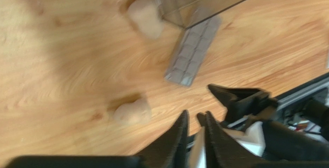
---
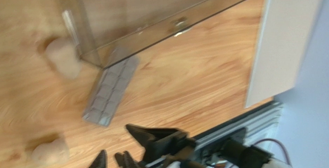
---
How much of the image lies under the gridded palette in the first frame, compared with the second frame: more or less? More
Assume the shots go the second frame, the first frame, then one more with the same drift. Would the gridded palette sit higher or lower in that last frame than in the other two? Higher
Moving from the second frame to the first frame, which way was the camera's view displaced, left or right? Left
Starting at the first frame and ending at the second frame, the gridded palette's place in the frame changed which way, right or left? Left
